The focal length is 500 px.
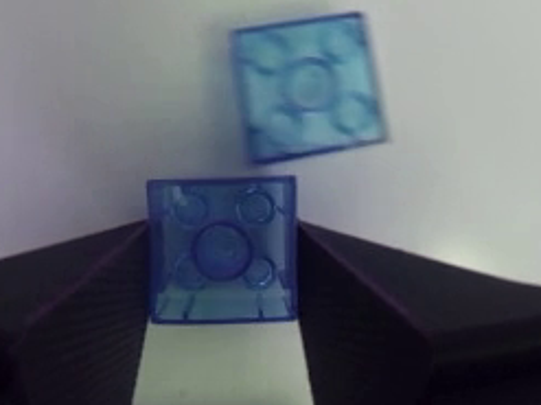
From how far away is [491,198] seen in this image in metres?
0.13

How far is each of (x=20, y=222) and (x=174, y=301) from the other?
0.05 metres

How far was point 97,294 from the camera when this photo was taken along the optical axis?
7.0 centimetres

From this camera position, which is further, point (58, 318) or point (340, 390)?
point (340, 390)

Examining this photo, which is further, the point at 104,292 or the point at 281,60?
the point at 281,60

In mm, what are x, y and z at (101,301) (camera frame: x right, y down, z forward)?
(-25, 16, 72)

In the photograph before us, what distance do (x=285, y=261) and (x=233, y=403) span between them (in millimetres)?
51

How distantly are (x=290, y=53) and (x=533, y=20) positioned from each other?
0.08m

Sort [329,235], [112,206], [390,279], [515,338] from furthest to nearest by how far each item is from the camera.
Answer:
[112,206] > [329,235] > [390,279] > [515,338]

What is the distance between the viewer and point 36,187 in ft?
0.40

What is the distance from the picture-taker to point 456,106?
12.7 centimetres

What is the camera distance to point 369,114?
4.25 inches

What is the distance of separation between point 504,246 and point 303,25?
0.08m

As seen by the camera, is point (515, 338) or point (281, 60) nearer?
point (515, 338)

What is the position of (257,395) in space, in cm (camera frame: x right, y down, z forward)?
(-0.3, 5.3, 13.0)

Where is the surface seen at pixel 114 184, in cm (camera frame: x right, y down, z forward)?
(-4.0, -0.4, 12.4)

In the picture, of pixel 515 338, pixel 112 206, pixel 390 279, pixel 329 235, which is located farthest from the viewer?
pixel 112 206

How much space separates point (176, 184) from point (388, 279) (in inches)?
2.10

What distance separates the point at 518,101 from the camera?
0.421 feet

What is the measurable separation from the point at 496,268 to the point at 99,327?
10.7 cm

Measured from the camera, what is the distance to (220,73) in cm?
12.4

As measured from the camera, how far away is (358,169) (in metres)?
0.13

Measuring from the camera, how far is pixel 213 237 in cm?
10.5
